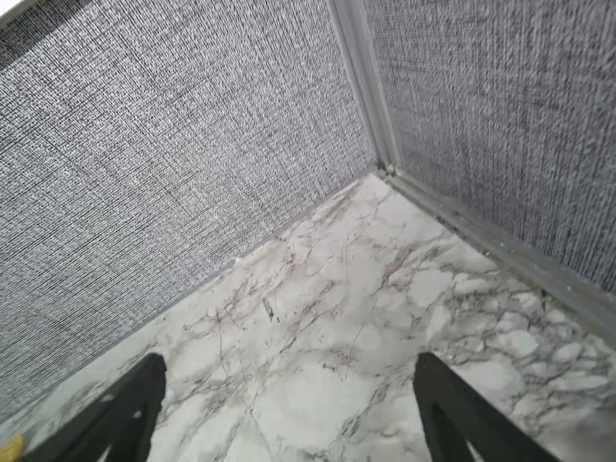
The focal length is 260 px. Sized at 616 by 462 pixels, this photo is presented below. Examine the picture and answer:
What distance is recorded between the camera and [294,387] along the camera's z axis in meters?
0.33

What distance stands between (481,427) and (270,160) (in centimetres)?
48.1

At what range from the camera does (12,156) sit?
1.165ft

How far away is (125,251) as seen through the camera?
49.7 centimetres

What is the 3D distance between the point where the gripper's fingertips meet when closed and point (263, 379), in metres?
0.30

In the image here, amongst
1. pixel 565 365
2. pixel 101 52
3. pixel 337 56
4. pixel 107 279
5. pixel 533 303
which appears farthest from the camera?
pixel 107 279

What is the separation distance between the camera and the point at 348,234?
45.4 centimetres

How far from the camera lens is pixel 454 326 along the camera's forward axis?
297 mm

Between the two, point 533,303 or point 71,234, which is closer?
point 533,303

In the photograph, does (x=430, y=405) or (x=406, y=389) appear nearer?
(x=430, y=405)

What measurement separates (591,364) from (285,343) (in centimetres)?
30.7

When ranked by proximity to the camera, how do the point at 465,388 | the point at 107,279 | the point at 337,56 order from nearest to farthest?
1. the point at 465,388
2. the point at 337,56
3. the point at 107,279

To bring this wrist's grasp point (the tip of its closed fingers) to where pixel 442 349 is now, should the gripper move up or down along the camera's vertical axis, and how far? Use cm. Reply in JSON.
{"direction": "down", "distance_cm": 6.9}

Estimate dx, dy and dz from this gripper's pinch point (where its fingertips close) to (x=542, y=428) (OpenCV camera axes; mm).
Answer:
(194, 101, 129)

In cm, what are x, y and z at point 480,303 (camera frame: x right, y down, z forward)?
(19.0, 7.5, 30.0)

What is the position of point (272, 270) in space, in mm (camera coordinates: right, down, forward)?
(-68, 68, 481)

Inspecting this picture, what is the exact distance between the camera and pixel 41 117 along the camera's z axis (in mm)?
344

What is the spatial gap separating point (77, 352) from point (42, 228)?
0.30 meters

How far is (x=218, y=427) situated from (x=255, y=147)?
1.348 feet

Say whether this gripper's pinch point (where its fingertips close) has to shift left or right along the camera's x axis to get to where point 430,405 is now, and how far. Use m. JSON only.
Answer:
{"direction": "right", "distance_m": 0.046}

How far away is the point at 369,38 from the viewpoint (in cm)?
40.9

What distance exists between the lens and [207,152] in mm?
452

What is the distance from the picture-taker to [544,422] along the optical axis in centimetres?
22.7

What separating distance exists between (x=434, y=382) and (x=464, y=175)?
1.249ft

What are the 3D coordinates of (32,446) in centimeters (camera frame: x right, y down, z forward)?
(-50.7, 37.1, 45.7)

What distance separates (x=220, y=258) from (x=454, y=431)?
53.6cm
